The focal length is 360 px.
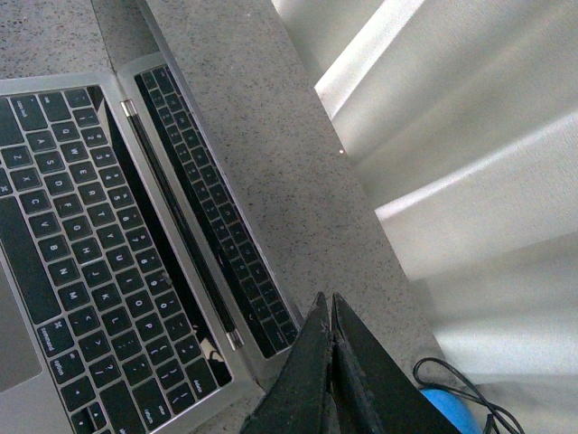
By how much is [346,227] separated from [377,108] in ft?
0.431

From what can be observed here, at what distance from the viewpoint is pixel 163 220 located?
0.294 meters

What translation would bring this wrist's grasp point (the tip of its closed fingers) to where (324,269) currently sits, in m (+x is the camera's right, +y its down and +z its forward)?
(0.027, 0.026, 0.262)

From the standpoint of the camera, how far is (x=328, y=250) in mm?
372

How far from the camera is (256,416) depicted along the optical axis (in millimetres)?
58

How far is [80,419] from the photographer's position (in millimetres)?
228

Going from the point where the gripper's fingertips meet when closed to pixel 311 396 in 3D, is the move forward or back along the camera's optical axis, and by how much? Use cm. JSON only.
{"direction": "back", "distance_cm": 3.8}

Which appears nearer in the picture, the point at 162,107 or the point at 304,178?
the point at 162,107

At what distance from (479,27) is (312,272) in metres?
0.253

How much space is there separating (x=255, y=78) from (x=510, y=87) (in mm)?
254

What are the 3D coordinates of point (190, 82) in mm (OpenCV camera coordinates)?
(-101, -141, 362)

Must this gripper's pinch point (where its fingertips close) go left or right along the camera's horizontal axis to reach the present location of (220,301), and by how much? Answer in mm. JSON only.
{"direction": "left", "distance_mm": 64}

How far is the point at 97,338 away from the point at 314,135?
11.65 inches

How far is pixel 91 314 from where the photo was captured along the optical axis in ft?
0.817

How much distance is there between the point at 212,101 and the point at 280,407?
1.153 feet

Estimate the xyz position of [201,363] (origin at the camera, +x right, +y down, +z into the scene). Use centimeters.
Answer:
(-6.6, 10.7, 27.1)

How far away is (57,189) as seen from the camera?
266 millimetres

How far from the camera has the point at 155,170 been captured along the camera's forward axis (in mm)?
307

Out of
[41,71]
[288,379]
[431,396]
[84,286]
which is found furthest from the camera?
[431,396]

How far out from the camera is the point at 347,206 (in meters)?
0.404

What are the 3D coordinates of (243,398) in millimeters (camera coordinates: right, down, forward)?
(-37, 142, 287)

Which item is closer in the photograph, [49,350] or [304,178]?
[49,350]

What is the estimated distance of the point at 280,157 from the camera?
0.383m

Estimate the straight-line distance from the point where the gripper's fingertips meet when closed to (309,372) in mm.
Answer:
33

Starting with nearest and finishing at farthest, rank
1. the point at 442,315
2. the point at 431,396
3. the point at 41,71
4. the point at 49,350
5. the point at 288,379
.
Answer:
1. the point at 288,379
2. the point at 49,350
3. the point at 41,71
4. the point at 431,396
5. the point at 442,315

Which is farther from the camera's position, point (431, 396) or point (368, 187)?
point (368, 187)

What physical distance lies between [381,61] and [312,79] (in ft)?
0.419
